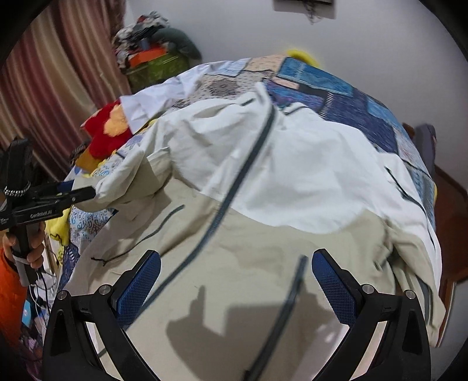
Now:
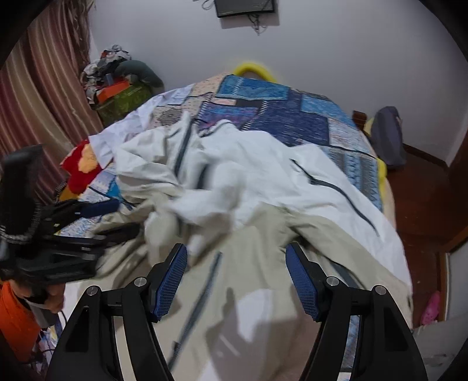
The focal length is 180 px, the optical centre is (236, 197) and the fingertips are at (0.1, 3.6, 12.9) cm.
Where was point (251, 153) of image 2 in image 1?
[353, 149]
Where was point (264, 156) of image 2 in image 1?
[365, 156]
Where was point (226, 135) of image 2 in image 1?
[312, 121]
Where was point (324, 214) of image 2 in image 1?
[418, 234]
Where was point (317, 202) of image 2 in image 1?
[413, 220]
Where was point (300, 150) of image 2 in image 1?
[388, 159]
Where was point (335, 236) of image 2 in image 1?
[426, 258]
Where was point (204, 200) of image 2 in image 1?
[297, 190]
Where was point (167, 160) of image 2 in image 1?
[242, 133]
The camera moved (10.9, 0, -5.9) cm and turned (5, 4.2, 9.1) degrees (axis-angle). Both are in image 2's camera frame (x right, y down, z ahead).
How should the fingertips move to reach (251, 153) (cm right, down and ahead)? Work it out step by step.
Same point in image 1: (353, 149)
Lens distortion: too large to triangulate
Depth by eye ~ 28.7 cm
Right of the camera = (x - centre x) * depth / focal length = (251 - 236) * 28.7 / 180 = 2.4 cm
Down from the camera = (y - centre y) * depth / focal length = (153 - 197) * 28.7 / 180 = -7.0 cm
Offset = (right, down, depth) - fingertips = (2.4, -7.0, 28.7) - (0.1, 3.6, 12.9) = (2.3, -10.6, 15.8) cm
Would closing now pinch that exact spot? no
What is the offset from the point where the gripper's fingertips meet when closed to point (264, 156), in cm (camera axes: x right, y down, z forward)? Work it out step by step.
Same point in image 1: (365, 156)
Lens distortion: too large to triangulate
Depth by eye ~ 27.8 cm
Right of the camera ~ 4.5 cm
Down from the camera ~ -6.5 cm
Offset = (right, down, depth) - fingertips = (4.5, -6.5, 27.8) - (0.1, 3.6, 12.9) = (4.4, -10.1, 14.9) cm
Would closing now pinch that exact spot? no
